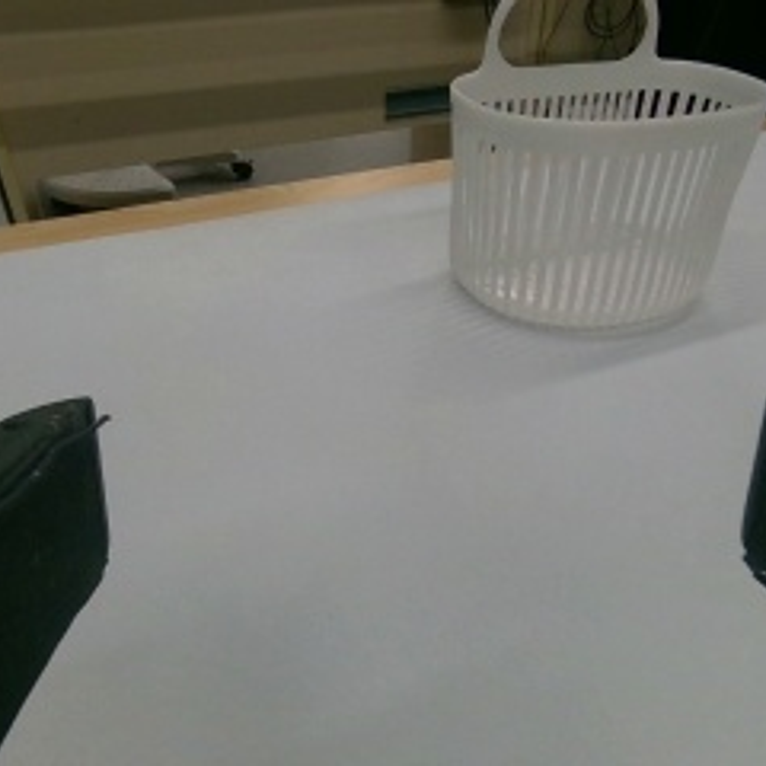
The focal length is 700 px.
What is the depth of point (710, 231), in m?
0.297
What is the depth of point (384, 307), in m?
0.335
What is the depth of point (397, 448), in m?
0.252
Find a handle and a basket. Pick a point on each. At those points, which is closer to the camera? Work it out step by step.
Handle: at (646, 52), depth ≈ 33.2 cm
Basket: at (598, 148), depth ≈ 25.7 cm
Depths: 25.7 < 33.2
Closer to the camera: basket
